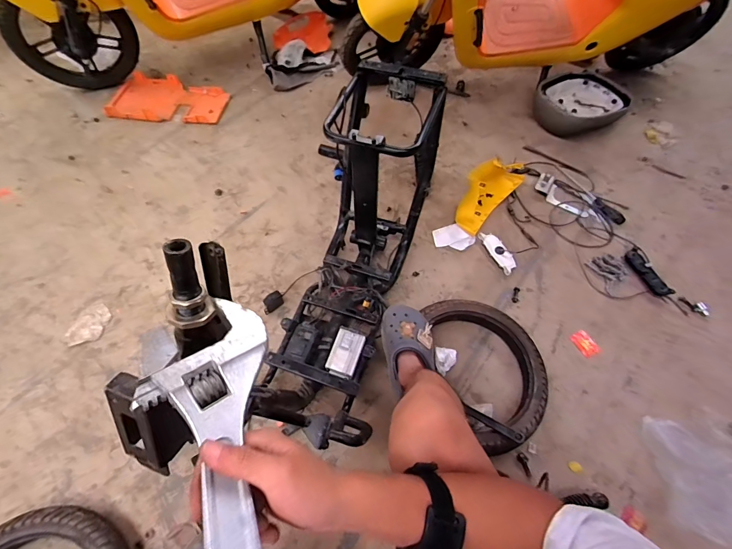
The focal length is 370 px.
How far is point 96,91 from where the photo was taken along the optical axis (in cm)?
144.2

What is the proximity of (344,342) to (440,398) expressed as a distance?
47.0 centimetres

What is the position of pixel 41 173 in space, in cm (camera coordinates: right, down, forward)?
(-107.9, -33.5, 121.2)

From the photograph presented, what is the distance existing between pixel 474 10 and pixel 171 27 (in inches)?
39.82

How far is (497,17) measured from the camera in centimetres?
132.7

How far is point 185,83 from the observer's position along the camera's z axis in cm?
147.8

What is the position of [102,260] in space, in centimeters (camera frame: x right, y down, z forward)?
(-75.0, -4.0, 103.6)

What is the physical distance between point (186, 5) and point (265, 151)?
58.3 centimetres

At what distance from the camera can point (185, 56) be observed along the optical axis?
156.1cm

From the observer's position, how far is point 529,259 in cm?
113.0

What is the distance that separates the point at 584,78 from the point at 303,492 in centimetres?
189.6

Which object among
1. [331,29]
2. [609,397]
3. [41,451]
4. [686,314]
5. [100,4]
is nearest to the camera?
[41,451]

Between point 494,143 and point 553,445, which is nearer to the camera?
point 553,445

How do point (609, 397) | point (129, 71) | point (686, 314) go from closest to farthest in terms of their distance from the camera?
point (609, 397) → point (686, 314) → point (129, 71)

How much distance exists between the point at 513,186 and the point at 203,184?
104.6cm

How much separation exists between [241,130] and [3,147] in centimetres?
79.7

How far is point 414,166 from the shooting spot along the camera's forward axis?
131.4 cm

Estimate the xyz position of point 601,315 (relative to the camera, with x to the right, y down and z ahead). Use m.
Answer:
(0.668, 0.117, 1.040)

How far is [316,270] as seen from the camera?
3.458ft

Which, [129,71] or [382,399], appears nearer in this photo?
[382,399]

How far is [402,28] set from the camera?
4.014ft

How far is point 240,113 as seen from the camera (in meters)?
1.40
